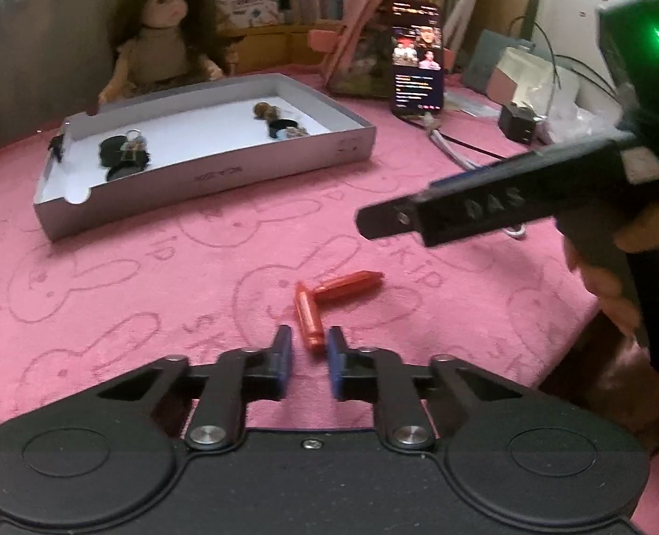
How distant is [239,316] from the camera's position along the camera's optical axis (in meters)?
0.185

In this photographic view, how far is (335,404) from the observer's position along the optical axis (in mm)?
155

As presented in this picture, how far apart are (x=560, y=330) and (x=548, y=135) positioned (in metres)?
0.397

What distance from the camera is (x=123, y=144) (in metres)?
0.282

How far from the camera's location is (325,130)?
0.371 metres

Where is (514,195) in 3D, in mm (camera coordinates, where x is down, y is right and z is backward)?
(-24, 66, -108)

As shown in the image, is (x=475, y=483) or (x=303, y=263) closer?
(x=475, y=483)

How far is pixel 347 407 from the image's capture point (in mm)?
155

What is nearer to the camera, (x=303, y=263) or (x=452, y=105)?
(x=303, y=263)

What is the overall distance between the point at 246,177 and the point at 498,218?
0.682 ft

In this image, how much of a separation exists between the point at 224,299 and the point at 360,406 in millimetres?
95

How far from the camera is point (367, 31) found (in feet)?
1.353

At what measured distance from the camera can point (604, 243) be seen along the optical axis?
0.107 m

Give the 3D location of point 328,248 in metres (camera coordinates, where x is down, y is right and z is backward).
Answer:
(-0.013, -0.001, -0.231)

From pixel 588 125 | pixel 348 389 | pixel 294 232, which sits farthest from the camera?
pixel 588 125

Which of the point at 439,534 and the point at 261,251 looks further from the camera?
the point at 261,251

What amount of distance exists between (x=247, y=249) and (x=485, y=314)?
15.9 cm

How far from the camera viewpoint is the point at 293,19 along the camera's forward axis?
1.719 ft

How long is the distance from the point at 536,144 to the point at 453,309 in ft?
1.324

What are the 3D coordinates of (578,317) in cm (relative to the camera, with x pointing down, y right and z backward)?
(3.8, 18.2, -20.4)

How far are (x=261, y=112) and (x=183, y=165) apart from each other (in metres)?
0.185

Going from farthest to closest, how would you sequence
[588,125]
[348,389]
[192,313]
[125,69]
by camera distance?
1. [588,125]
2. [125,69]
3. [192,313]
4. [348,389]

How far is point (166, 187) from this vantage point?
235mm
